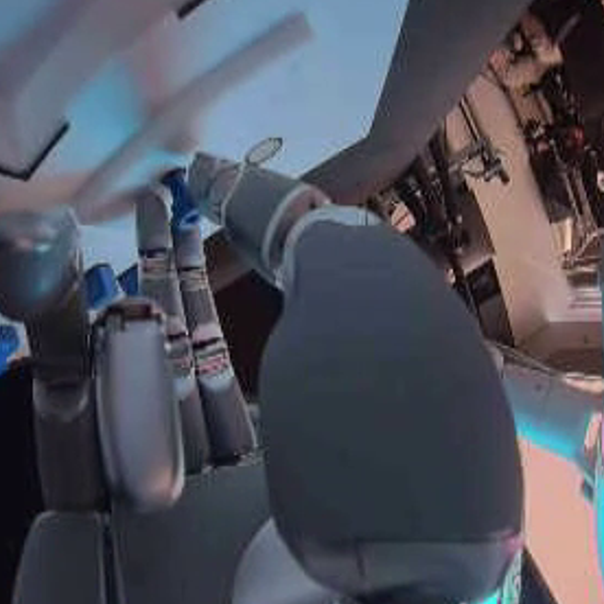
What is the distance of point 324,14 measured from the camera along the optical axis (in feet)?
0.284

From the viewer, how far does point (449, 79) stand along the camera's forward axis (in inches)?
8.49

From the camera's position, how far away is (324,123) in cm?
17.3

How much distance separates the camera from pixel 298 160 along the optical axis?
20.5cm

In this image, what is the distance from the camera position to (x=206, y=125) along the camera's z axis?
0.335 ft

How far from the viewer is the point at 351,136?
22.4 centimetres

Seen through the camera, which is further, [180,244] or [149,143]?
[180,244]

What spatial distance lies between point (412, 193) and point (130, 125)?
64.4 cm

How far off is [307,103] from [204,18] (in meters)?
0.085

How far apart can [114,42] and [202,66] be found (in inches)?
1.46

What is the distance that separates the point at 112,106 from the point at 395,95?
19.0 centimetres

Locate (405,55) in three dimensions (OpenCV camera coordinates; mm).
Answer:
(63, -112, 144)

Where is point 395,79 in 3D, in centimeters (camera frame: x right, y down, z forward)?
(6.3, -11.4, 16.7)

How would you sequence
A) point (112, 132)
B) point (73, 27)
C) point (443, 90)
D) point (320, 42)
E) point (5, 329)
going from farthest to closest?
point (443, 90), point (5, 329), point (320, 42), point (112, 132), point (73, 27)

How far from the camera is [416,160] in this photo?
51.9 centimetres

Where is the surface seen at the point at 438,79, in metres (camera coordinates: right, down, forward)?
(0.117, -0.144, 0.205)

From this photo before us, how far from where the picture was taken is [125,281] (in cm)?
18.2

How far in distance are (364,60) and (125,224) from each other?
5.52 inches

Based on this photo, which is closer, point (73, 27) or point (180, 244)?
point (73, 27)

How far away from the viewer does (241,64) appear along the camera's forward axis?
85mm

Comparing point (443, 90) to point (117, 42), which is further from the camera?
point (443, 90)

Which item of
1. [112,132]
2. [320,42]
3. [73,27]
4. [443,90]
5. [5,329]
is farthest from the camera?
[443,90]

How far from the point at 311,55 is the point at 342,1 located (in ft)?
0.079
